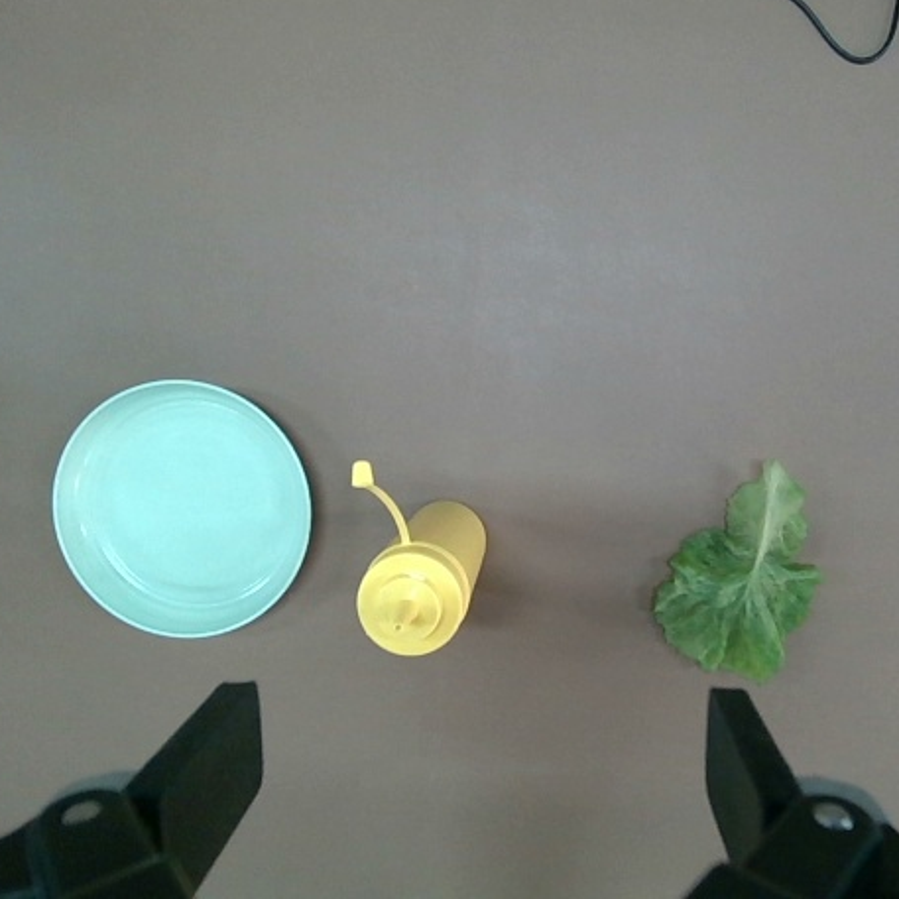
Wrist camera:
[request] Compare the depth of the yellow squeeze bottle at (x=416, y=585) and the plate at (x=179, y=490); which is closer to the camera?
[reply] The yellow squeeze bottle
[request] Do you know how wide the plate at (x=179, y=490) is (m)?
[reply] 0.196 m
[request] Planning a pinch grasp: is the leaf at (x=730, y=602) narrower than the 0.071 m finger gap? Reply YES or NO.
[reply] NO
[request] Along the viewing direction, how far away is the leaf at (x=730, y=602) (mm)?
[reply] 581 mm
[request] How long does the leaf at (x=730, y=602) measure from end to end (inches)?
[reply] 6.3 in
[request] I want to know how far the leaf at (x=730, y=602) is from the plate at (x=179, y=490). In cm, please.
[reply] 43.4 cm
